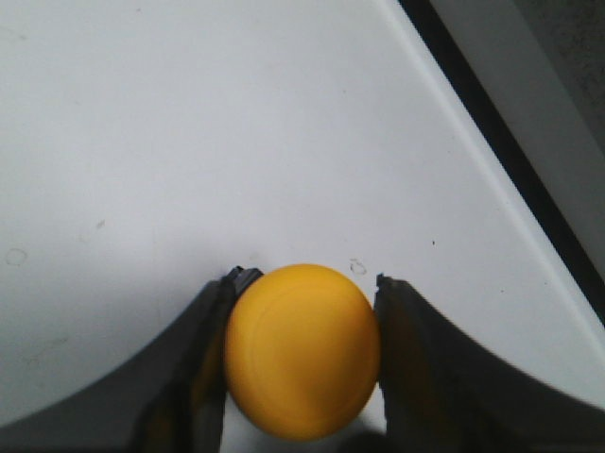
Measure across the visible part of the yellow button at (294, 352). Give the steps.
Real size ≈ 3.6 cm
Endpoints: (225, 352), (378, 352)
Size in pixels = 378 − 225 = 153 px
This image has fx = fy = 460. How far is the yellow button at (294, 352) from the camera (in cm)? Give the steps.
Depth = focal length × real size / size in pixels = 460 × 3.6 / 153 = 10.8 cm
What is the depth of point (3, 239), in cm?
14.4
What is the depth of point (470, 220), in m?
0.249
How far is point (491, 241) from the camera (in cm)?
25.4
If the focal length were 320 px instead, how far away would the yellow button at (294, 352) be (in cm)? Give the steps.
Depth = focal length × real size / size in pixels = 320 × 3.6 / 153 = 7.5 cm
